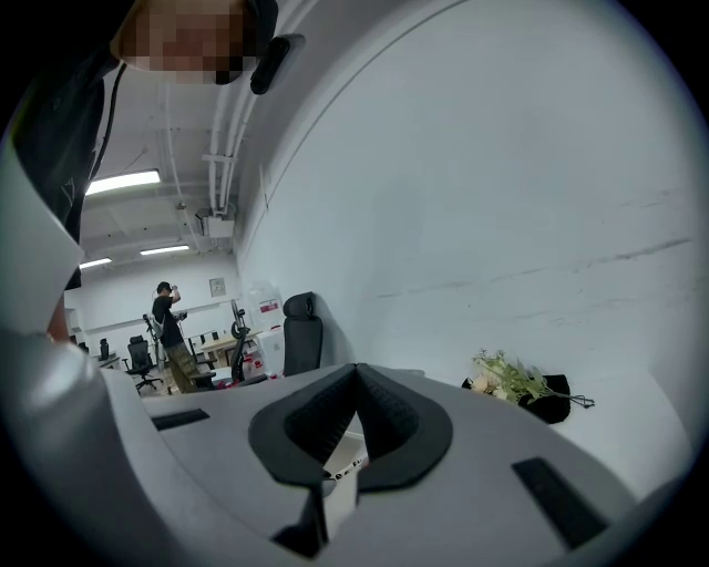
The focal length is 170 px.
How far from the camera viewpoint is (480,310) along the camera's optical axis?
40.3cm

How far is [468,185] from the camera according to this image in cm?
37.0

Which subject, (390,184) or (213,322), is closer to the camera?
(390,184)

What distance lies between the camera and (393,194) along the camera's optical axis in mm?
545

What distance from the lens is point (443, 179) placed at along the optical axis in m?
0.414

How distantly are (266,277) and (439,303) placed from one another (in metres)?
2.027

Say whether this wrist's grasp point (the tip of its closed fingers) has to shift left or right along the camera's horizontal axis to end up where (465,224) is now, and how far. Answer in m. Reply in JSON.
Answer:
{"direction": "right", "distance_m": 0.307}

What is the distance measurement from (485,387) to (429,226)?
1.535 ft

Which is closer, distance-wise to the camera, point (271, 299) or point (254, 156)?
point (271, 299)

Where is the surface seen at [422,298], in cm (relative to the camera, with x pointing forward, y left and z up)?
(53.3, -22.0, -5.3)

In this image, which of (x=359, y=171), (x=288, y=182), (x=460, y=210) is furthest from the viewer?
(x=288, y=182)

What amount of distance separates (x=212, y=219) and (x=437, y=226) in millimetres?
3679

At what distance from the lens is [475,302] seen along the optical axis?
0.410 meters

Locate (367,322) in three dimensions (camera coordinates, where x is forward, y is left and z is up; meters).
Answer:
(0.746, -0.049, -0.184)

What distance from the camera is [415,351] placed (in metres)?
0.575

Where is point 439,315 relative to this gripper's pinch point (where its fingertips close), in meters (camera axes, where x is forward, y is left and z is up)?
(0.390, -0.271, -0.051)

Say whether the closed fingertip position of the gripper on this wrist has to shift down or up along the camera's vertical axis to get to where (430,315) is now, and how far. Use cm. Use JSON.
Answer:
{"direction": "down", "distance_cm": 5.4}

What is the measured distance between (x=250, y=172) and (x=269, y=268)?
1617 millimetres

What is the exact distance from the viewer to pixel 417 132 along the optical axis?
1.403ft

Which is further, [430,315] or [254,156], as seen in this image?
[254,156]

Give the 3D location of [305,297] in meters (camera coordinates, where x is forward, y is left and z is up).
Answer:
(1.033, 0.326, -0.094)

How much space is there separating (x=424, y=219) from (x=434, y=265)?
14.6cm

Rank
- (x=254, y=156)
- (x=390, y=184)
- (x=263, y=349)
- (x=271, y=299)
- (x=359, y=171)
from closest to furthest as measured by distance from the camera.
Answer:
1. (x=390, y=184)
2. (x=359, y=171)
3. (x=263, y=349)
4. (x=271, y=299)
5. (x=254, y=156)

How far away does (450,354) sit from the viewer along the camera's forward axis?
1.571ft

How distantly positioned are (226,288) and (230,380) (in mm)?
4292

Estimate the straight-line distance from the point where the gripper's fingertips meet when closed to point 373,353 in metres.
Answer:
0.705

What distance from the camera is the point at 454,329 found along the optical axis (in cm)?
46.3
